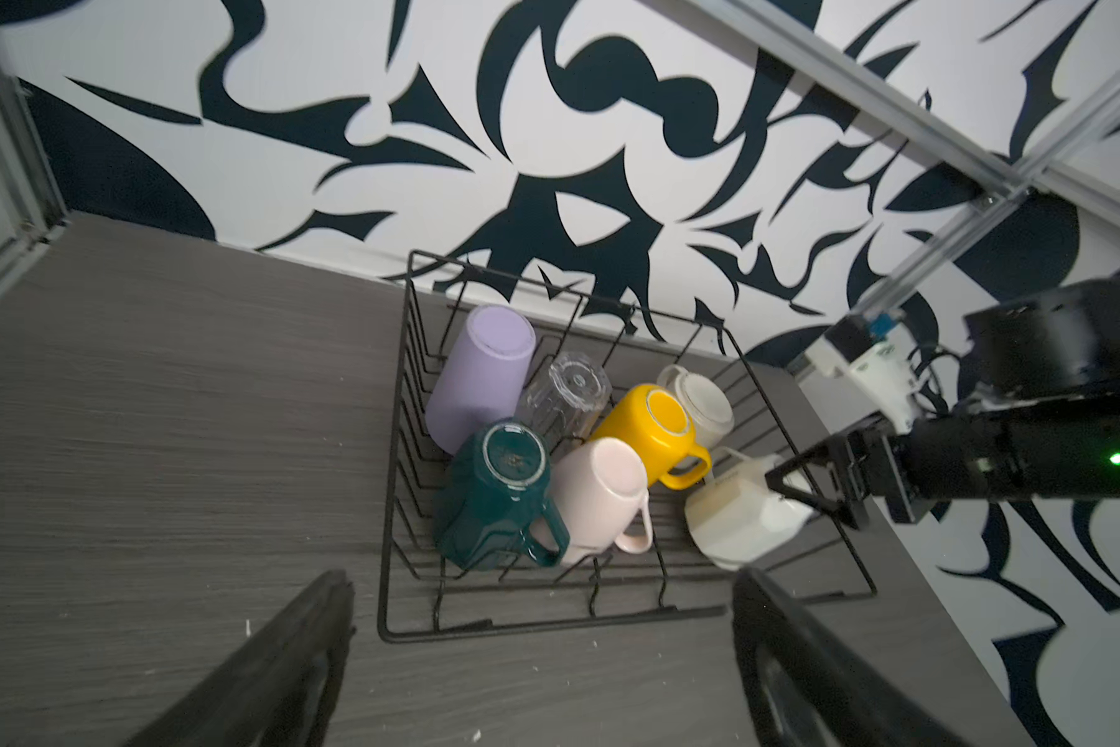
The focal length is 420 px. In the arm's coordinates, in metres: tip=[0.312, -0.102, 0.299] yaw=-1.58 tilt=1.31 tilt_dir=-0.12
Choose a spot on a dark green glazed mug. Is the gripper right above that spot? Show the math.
Dark green glazed mug: pixel (491, 499)
Spot straight below the gripper: below the picture
Gap right in the picture ≈ 0.034 m
Gap up in the picture ≈ 0.113 m
Picture right, in the arm's axes = (cos(yaw), sin(yaw)) = (cos(-1.58), sin(-1.58)) = (-0.009, -1.000)
Picture up, in the arm's axes = (-sin(yaw), cos(yaw)) = (1.000, -0.009)
Move = gap right × picture right + gap up × picture up = 0.034 × (-0.009, -1.000) + 0.113 × (1.000, -0.009) = (0.113, -0.035) m
New position = tip + move = (0.312, -0.102) + (0.113, -0.035) = (0.425, -0.137) m
Distance to move = √(0.113² + (-0.035)²) = 0.118 m
Lined up (within 0.02 m)? 0.118 ≥ 0.02, so no
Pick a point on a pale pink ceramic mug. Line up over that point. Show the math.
Pale pink ceramic mug: pixel (599, 478)
Spot straight below the gripper: below the picture
Gap right in the picture ≈ 0.118 m
Gap up in the picture ≈ 0.143 m
Picture right, in the arm's axes = (cos(yaw), sin(yaw)) = (cos(-1.58), sin(-1.58)) = (-0.009, -1.000)
Picture up, in the arm's axes = (-sin(yaw), cos(yaw)) = (1.000, -0.009)
Move = gap right × picture right + gap up × picture up = 0.118 × (-0.009, -1.000) + 0.143 × (1.000, -0.009) = (0.142, -0.119) m
New position = tip + move = (0.312, -0.102) + (0.142, -0.119) = (0.454, -0.221) m
Distance to move = √(0.142² + (-0.119)²) = 0.185 m
Already lined up (within 0.02 m)? 0.185 ≥ 0.02, so no
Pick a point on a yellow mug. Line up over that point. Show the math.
Yellow mug: pixel (649, 418)
Spot straight below the gripper: below the picture
Gap right in the picture ≈ 0.183 m
Gap up in the picture ≈ 0.222 m
Picture right, in the arm's axes = (cos(yaw), sin(yaw)) = (cos(-1.58), sin(-1.58)) = (-0.009, -1.000)
Picture up, in the arm's axes = (-sin(yaw), cos(yaw)) = (1.000, -0.009)
Move = gap right × picture right + gap up × picture up = 0.183 × (-0.009, -1.000) + 0.222 × (1.000, -0.009) = (0.220, -0.185) m
New position = tip + move = (0.312, -0.102) + (0.220, -0.185) = (0.532, -0.287) m
Distance to move = √(0.220² + (-0.185)²) = 0.287 m
Already lined up (within 0.02 m)? 0.287 ≥ 0.02, so no
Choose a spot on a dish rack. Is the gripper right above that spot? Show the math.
Dish rack: pixel (437, 602)
Spot straight below the gripper: below the picture
Gap right in the picture ≈ 0.030 m
Gap up in the picture ≈ 0.089 m
Picture right, in the arm's axes = (cos(yaw), sin(yaw)) = (cos(-1.58), sin(-1.58)) = (-0.009, -1.000)
Picture up, in the arm's axes = (-sin(yaw), cos(yaw)) = (1.000, -0.009)
Move = gap right × picture right + gap up × picture up = 0.030 × (-0.009, -1.000) + 0.089 × (1.000, -0.009) = (0.089, -0.031) m
New position = tip + move = (0.312, -0.102) + (0.089, -0.031) = (0.401, -0.133) m
Distance to move = √(0.089² + (-0.031)²) = 0.094 m
Lined up (within 0.02 m)? 0.094 ≥ 0.02, so no
